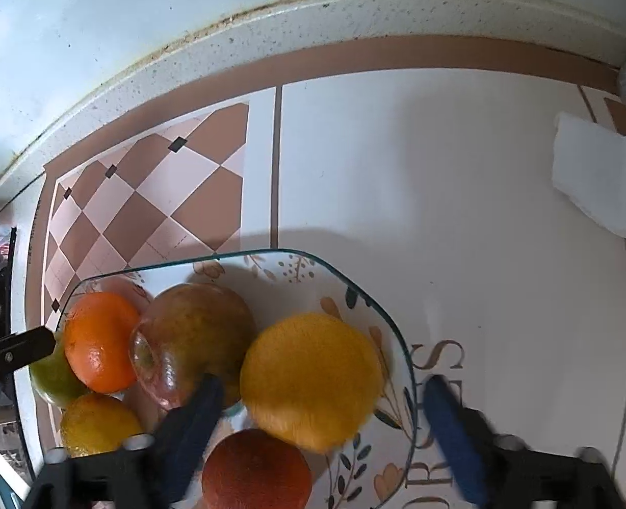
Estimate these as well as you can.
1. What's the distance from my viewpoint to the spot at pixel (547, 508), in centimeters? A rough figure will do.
Depth: 10 cm.
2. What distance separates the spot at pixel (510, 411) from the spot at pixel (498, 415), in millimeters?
About 8 mm, straight-line.
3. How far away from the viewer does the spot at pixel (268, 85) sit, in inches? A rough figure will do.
The camera is 8 in from the spot at pixel (268, 85).
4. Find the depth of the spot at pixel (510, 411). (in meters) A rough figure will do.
Close to 0.13 m.
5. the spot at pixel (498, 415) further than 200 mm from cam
No
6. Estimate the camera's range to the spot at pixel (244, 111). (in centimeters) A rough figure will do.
21 cm, roughly.
